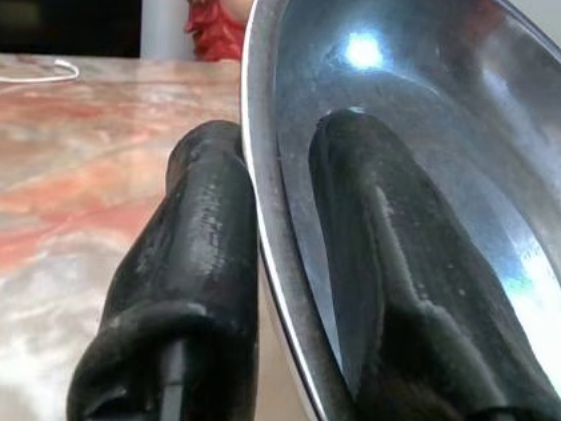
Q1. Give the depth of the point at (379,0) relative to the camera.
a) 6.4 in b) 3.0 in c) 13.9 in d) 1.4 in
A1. a) 6.4 in

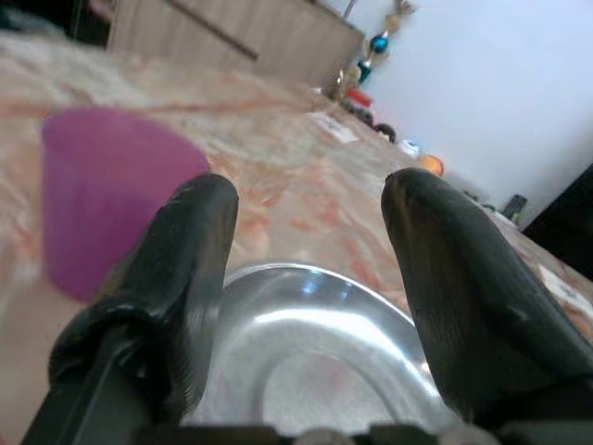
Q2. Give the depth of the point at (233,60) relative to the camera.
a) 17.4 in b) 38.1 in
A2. b) 38.1 in

